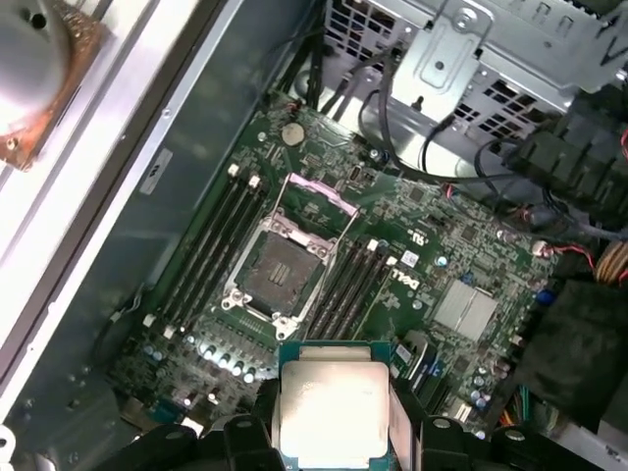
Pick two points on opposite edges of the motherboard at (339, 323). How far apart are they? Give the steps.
Real size ≈ 30.8 cm
Endpoints: (184, 236), (485, 406)
Size in the image = √((485 - 184)² + (406 - 236)²) = 346 px
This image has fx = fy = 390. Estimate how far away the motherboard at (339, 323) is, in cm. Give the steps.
Depth = focal length · real size / size in the image = 390 · 30.8 / 346 = 34.7 cm
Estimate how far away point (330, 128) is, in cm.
35.3
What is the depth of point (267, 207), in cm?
35.1
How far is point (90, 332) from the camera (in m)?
0.272
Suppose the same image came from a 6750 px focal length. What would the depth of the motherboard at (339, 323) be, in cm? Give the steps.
Depth = focal length · real size / size in the image = 6750 · 30.8 / 346 = 600.9 cm
